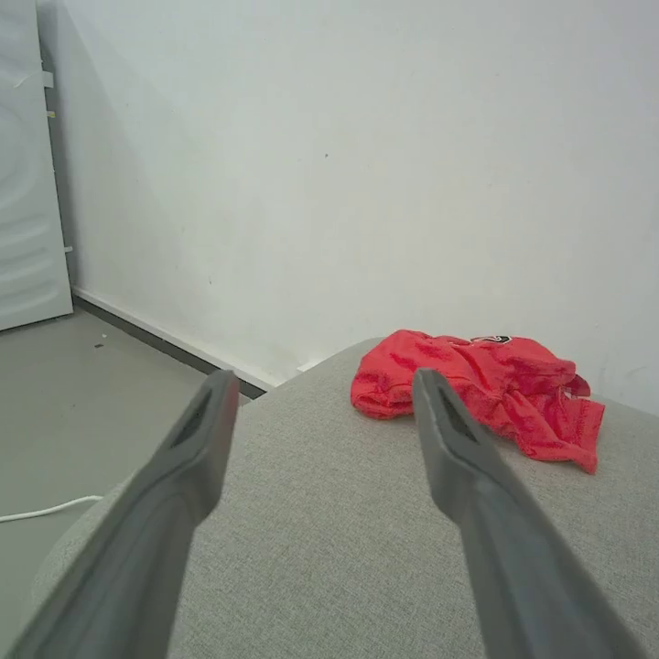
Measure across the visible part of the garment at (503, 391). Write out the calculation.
Actual span: about 21.3 cm
Endpoints: (365, 356), (601, 417)
Apparent span = sqrt((601 - 365)^2 + (417 - 356)^2) = 244 px
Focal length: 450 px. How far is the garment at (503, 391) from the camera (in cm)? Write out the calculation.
Depth = focal length * actual span / apparent span = 450 * 21.3 / 244 = 39.3 cm
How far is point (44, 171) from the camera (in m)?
1.170
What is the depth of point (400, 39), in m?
0.647
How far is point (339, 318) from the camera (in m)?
0.871
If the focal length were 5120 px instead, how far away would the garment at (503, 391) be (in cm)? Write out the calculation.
Depth = focal length * actual span / apparent span = 5120 * 21.3 / 244 = 447.0 cm
